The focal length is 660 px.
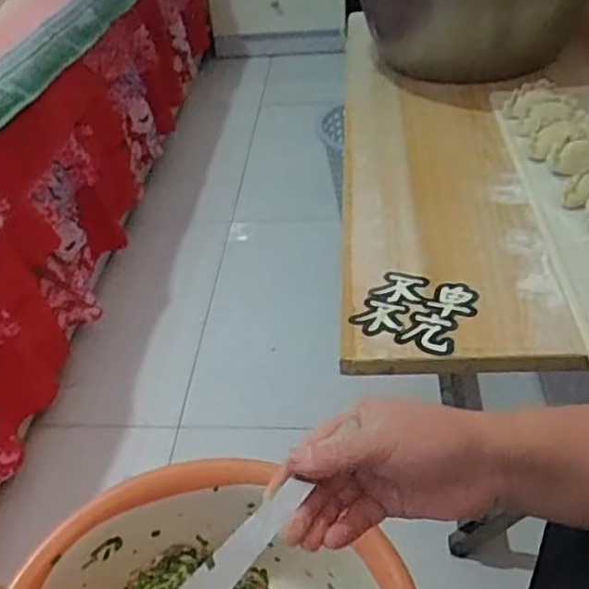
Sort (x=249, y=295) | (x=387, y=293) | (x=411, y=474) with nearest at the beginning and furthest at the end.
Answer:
1. (x=411, y=474)
2. (x=387, y=293)
3. (x=249, y=295)

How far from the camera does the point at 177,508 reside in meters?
0.526

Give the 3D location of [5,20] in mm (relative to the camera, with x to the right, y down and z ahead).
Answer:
(-505, -473, 1183)

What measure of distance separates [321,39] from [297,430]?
1.538 meters

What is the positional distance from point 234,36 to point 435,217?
1850mm

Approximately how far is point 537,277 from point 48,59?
99.7 centimetres

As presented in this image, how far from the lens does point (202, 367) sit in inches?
47.89

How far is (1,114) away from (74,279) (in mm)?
286

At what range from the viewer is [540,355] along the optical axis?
430 mm

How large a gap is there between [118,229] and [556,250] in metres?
1.022

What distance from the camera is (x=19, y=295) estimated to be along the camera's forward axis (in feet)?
3.358

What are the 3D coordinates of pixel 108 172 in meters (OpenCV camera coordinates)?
(-0.374, -0.243, 1.351)

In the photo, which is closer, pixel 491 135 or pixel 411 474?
pixel 411 474

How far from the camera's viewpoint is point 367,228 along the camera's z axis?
54.6 cm

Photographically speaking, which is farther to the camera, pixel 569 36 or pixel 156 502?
pixel 569 36

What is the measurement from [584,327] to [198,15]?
197.3cm

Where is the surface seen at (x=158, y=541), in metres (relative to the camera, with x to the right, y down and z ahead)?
(-0.112, 0.203, 0.532)

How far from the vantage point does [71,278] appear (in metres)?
1.146

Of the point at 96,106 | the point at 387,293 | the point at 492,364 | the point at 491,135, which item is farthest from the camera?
the point at 96,106

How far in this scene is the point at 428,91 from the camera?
0.748 meters

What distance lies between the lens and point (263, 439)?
1065 mm

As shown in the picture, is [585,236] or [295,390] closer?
[585,236]

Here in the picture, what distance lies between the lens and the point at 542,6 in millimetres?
707
